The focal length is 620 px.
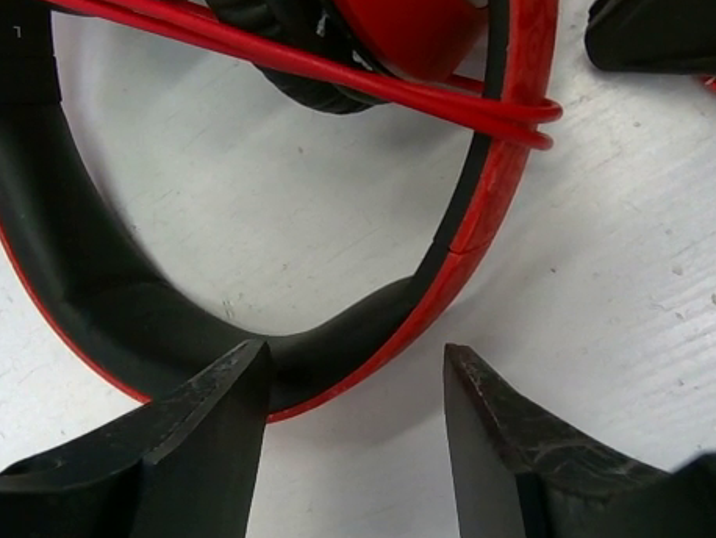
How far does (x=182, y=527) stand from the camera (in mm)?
88

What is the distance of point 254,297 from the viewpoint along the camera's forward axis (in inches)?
7.93

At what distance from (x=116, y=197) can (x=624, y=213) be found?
0.540ft

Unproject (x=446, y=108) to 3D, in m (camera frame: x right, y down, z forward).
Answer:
(0.016, -0.028, 0.110)

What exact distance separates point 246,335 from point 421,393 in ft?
0.193

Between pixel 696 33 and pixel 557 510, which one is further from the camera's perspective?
pixel 696 33

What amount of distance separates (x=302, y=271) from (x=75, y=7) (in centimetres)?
9.7

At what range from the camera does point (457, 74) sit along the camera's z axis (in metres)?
0.167

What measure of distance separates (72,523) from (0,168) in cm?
16.2

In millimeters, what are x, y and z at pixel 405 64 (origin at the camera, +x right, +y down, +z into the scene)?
(9, -39, 118)

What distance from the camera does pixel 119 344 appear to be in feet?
0.593

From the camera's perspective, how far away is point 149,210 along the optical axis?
0.696 feet

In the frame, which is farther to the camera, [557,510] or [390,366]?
[390,366]

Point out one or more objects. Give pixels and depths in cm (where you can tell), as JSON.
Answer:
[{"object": "headband", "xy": [36, 221], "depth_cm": 18.8}, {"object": "cord", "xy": [280, 49]}]

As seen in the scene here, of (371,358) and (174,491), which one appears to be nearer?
(174,491)

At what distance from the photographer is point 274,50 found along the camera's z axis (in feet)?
0.364

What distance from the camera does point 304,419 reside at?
7.87 inches

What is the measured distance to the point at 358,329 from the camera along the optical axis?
0.504ft
